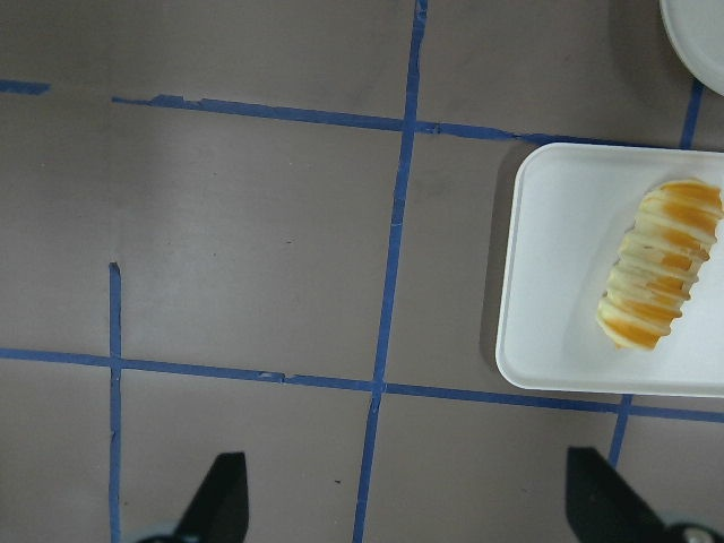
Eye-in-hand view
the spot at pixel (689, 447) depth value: 509 mm
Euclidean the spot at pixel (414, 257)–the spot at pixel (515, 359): 135 mm
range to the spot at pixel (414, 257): 466 mm
